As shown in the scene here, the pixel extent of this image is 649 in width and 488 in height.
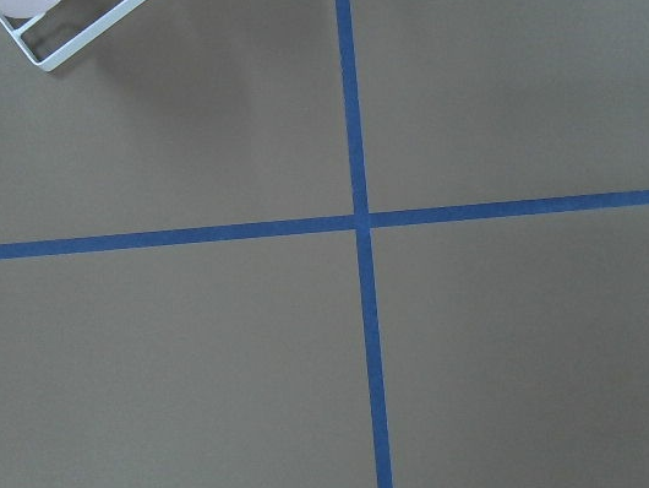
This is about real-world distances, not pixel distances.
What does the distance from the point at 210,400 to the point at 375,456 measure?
4.55 inches

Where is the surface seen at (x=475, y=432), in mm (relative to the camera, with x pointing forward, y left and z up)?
(382, -100, -124)

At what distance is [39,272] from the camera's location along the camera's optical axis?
37.9 cm

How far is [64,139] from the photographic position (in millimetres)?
379

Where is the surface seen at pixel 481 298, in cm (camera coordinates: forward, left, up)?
(38.2, -10.4, -3.6)

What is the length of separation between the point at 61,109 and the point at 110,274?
0.381ft

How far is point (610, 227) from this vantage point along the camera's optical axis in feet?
1.257

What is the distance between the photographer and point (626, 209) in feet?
1.258

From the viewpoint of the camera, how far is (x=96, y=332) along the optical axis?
1.244 ft

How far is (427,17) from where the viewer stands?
1.254 ft

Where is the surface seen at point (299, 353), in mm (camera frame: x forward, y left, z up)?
(381, 17, -73)

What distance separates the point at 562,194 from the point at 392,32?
0.515ft

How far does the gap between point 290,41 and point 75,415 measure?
289 millimetres

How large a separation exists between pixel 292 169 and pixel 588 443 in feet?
0.874

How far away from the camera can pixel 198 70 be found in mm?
380

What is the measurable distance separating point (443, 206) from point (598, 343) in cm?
13.6

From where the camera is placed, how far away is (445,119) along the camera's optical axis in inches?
15.04

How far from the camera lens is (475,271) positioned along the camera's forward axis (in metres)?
0.382
